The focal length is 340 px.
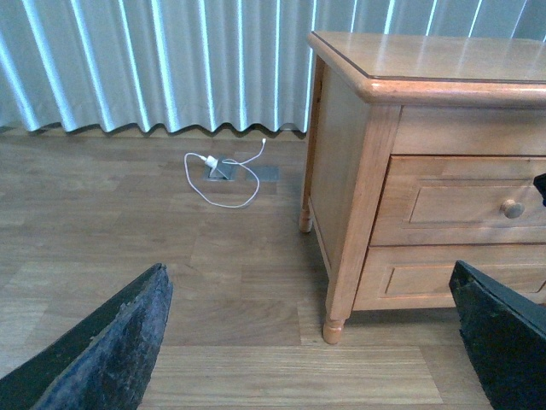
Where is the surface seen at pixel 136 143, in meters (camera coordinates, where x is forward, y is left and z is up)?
(1.437, 0.576, 0.279)

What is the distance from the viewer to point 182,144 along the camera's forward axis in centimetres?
144.3

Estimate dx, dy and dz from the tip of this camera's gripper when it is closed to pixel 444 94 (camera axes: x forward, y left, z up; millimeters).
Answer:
(255, -173, 143)

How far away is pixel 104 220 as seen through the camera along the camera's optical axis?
0.985 m

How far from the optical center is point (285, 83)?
4.639 ft

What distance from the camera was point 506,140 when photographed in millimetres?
411

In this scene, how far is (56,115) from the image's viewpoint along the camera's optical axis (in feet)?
4.694

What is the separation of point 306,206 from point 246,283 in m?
0.262

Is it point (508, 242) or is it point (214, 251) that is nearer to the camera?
point (508, 242)

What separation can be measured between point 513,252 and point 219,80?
1.204 meters

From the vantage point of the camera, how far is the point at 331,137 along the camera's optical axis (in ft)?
1.957

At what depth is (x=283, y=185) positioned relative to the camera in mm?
1181

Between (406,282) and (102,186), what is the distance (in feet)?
3.286

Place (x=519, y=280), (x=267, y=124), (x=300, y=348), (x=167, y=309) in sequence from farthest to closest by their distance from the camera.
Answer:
(x=267, y=124)
(x=300, y=348)
(x=519, y=280)
(x=167, y=309)

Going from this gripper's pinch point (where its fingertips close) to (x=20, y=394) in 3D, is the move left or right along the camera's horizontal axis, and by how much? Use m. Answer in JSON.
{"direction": "left", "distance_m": 0.052}

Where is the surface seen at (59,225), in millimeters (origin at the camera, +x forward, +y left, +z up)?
(964, 609, -43)

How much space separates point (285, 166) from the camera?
4.265ft

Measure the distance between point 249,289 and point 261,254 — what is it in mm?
125

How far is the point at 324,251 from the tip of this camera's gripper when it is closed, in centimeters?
60.4

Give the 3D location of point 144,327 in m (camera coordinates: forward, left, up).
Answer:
(0.085, 0.032, -0.030)

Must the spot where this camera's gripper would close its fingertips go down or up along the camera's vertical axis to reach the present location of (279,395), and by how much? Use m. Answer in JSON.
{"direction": "down", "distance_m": 0.297}

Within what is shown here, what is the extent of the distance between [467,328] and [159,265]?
3.40 inches

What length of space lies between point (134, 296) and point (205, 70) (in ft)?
4.590

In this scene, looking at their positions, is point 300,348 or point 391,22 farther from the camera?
point 391,22

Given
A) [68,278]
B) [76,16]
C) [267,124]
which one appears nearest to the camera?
[68,278]

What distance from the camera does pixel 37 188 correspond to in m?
1.119

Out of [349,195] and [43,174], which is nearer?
[349,195]
